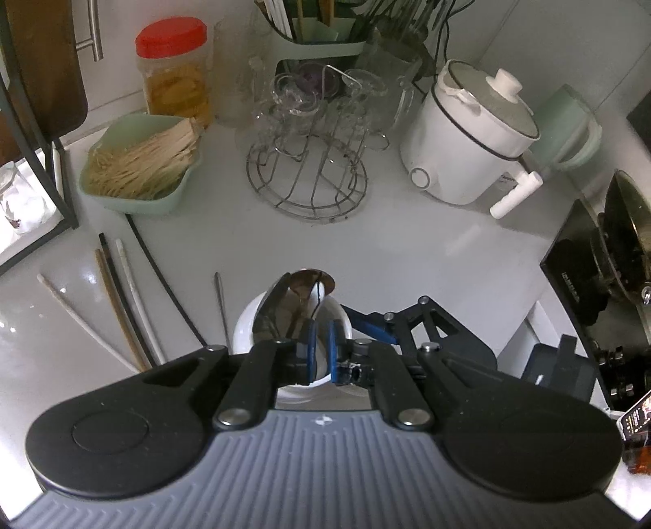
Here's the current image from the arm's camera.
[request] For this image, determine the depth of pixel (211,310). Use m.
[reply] Approx. 0.294 m.
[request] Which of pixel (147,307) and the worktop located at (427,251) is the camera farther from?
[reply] The worktop located at (427,251).
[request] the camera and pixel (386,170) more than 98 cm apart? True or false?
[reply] False.
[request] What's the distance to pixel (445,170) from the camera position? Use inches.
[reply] Approx. 15.7 in.
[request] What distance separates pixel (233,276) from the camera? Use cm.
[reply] Approx. 31.7 cm.
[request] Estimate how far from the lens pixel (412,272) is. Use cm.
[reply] Approx. 38.0 cm.
